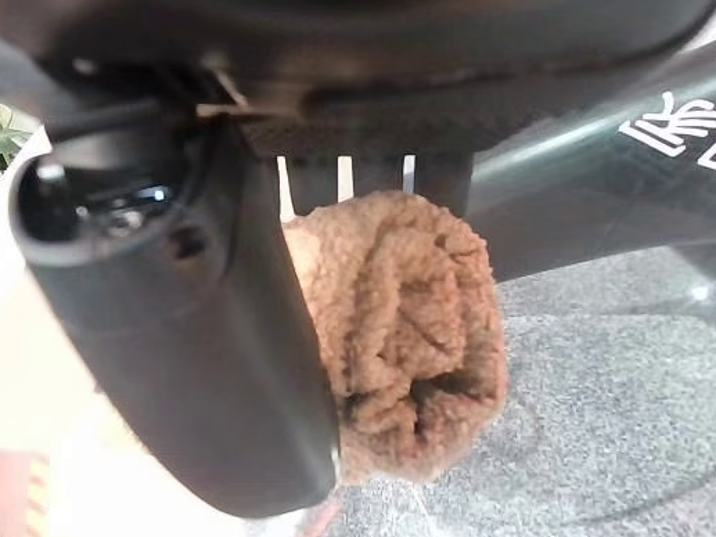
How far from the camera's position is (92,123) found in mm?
52

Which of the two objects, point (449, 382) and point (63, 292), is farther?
point (449, 382)

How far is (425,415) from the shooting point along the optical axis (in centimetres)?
8.7

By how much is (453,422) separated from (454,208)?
4.9 centimetres

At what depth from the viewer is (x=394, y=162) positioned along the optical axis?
0.307 ft

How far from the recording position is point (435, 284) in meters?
0.084

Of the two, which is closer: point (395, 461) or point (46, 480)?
point (395, 461)

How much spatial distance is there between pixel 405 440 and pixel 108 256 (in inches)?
2.54

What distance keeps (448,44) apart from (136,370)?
0.195ft

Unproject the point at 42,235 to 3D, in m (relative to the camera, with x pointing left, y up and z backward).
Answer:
(0.039, 0.004, -0.050)

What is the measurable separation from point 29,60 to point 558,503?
46.5 centimetres

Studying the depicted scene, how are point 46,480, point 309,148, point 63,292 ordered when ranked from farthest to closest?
point 46,480, point 309,148, point 63,292

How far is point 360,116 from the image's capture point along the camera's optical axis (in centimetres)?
6.1

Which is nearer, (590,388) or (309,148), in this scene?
(309,148)

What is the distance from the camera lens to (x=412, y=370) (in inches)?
3.31

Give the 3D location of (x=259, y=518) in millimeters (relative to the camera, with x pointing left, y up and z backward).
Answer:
(20, -50, -82)

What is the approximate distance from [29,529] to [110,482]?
0.212 feet

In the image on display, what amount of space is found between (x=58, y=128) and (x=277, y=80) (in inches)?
1.12

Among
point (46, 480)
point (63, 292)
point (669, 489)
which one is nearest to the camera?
point (63, 292)

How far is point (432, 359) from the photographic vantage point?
8.4 cm

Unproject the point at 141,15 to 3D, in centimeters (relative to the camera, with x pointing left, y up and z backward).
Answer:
(2.3, 2.7, -4.4)

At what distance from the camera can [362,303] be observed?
8.0 centimetres

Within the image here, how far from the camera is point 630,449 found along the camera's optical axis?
37.9 centimetres
